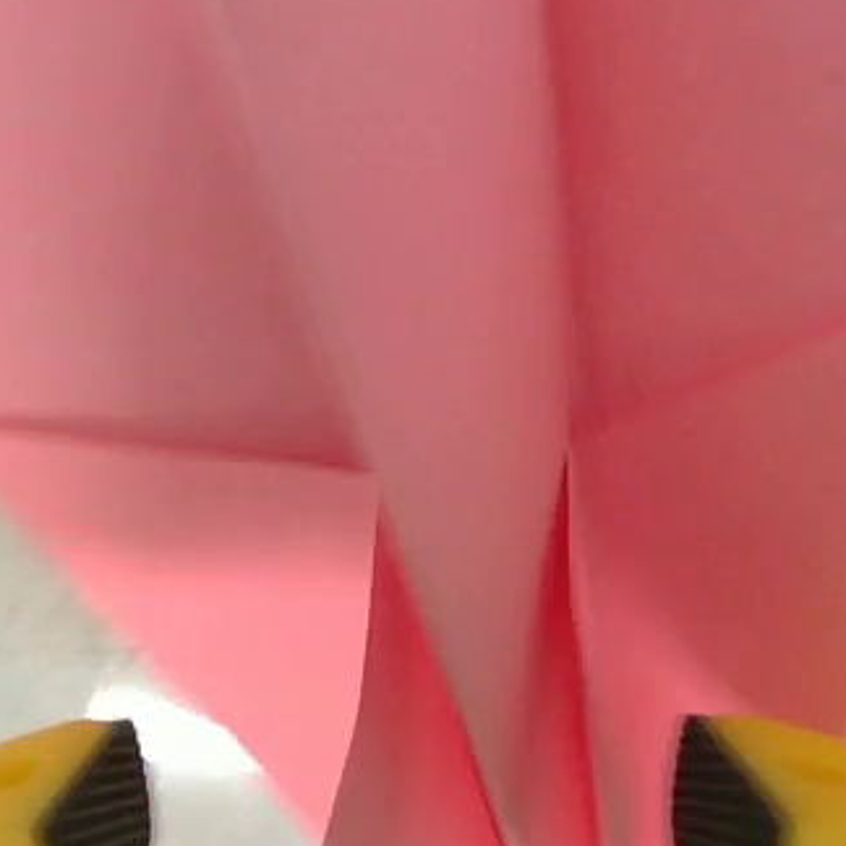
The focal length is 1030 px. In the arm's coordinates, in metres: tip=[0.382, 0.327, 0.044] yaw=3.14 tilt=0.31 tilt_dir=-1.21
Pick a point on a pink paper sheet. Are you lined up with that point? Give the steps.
Pink paper sheet: pixel (494, 220)
Where the gripper would land: (432, 647)
Gap right in the picture ≈ 0.008 m
Gap up in the picture ≈ 0.049 m
Picture right, in the arm's axes = (cos(yaw), sin(yaw)) = (cos(3.14), sin(3.14)) = (-1.000, 0.002)
Picture up, in the arm's axes = (-sin(yaw), cos(yaw)) = (-0.002, -1.000)
Move = gap right × picture right + gap up × picture up = 0.008 × (-1.000, 0.002) + 0.049 × (-0.002, -1.000) = (-0.008, -0.049) m
Target = tip + move = (0.382, 0.327) + (-0.008, -0.049) = (0.374, 0.278) m
Length of the move = √((-0.008)² + (-0.049)²) = 0.050 m
Lined up (within 0.02 m)? 0.050 ≥ 0.02, so no
